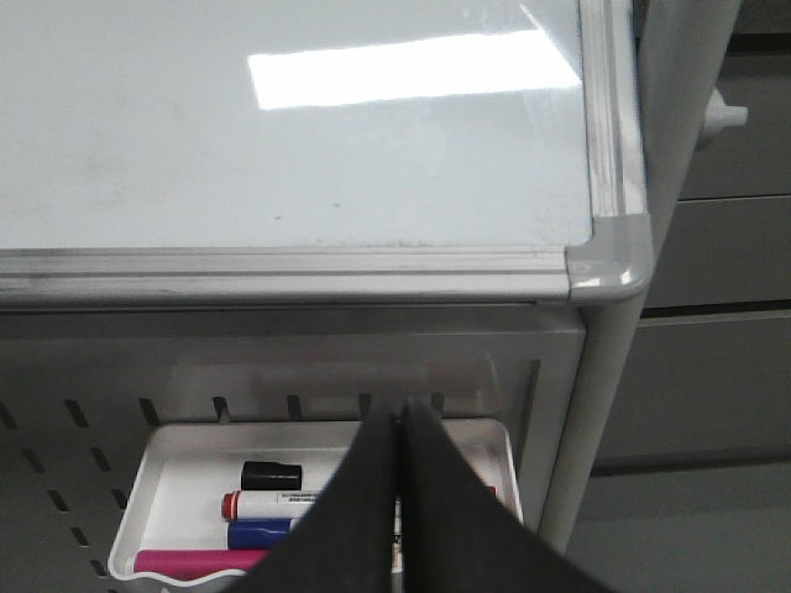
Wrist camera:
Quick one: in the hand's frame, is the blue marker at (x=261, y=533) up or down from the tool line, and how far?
15.8cm down.
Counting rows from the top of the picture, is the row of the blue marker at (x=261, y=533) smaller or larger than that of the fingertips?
Larger.
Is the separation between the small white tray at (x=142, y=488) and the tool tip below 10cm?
No.
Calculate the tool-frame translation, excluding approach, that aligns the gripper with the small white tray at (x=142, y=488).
13.3cm to the left and 14.2cm down.
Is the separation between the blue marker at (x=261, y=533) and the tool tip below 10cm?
No.
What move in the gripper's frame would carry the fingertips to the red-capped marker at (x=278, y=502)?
6.3cm to the left, 15.3cm down and 16.6cm forward.
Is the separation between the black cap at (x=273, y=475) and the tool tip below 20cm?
No.
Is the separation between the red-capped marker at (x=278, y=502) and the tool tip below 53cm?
Yes.
